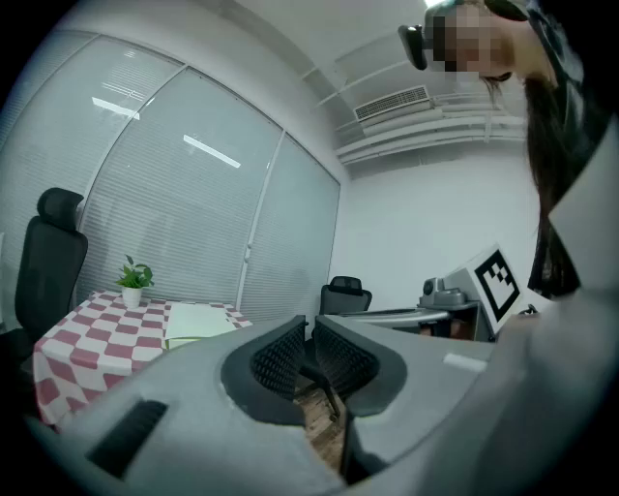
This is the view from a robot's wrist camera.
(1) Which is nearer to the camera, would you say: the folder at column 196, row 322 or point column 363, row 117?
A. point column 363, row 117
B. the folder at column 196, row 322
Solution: B. the folder at column 196, row 322
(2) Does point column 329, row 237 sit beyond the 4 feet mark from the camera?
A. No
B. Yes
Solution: B. Yes
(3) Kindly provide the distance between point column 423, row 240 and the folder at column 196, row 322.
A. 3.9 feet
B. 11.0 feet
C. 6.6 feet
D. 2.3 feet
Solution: C. 6.6 feet
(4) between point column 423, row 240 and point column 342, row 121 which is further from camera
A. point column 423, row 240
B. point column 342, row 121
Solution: B. point column 342, row 121
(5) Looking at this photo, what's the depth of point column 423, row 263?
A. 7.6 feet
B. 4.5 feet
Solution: B. 4.5 feet
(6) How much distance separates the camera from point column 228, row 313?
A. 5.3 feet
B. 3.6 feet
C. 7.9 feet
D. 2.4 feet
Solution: D. 2.4 feet
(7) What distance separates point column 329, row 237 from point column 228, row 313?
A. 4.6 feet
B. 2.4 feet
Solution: A. 4.6 feet
